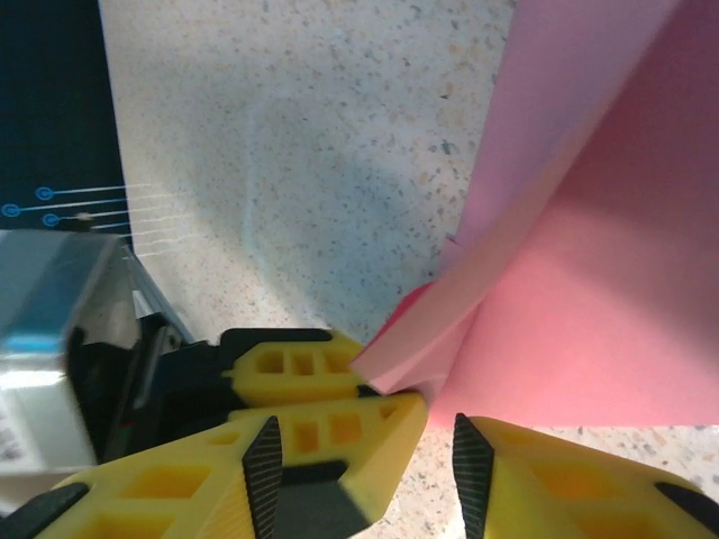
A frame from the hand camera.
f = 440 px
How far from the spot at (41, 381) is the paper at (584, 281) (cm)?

12.9

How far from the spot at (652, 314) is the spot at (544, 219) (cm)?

3.7

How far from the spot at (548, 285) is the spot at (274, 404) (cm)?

9.3

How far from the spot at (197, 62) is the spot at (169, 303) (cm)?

30.7

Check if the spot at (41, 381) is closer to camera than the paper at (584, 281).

yes

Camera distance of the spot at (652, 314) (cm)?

10.7

